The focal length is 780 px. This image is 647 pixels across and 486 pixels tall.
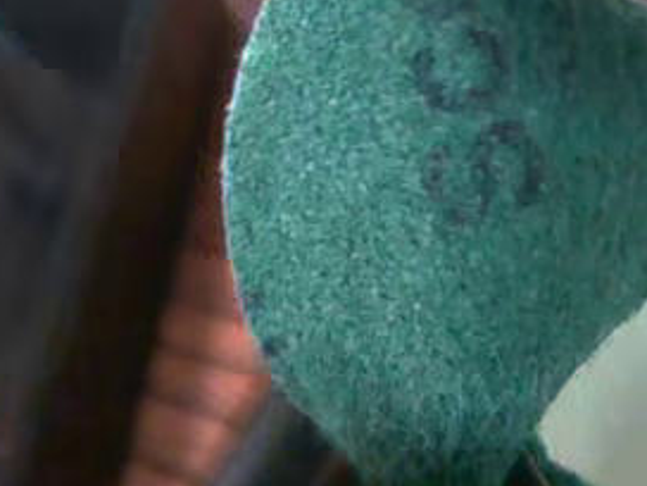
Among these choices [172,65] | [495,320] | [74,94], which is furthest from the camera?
[74,94]

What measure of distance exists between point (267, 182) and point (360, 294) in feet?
0.04

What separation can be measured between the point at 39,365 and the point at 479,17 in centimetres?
9.4

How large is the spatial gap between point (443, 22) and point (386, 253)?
0.072 ft

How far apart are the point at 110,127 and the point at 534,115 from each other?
90 millimetres

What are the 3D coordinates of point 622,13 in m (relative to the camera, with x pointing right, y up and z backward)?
(0.029, 0.023, -0.072)

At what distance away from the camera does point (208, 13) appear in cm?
15.8

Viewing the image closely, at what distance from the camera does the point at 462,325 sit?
6.9 centimetres

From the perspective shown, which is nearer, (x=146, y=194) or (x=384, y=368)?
(x=384, y=368)

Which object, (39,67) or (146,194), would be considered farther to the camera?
(39,67)

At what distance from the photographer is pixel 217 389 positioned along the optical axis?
16.1 cm

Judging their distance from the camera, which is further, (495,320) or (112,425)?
(112,425)

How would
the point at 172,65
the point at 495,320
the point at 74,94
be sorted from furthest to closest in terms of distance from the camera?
the point at 74,94, the point at 172,65, the point at 495,320

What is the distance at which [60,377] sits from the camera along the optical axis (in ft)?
0.44

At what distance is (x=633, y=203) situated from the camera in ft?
0.24

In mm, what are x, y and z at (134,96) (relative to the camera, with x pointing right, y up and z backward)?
(-33, 26, -141)

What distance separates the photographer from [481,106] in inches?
2.72

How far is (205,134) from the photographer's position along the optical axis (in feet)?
0.55

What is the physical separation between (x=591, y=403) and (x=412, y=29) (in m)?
0.09

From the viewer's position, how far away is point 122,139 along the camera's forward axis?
0.14m

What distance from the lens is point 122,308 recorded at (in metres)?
0.15

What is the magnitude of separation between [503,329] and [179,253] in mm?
106

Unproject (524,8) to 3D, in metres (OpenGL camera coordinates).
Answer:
(0.019, 0.022, -0.070)
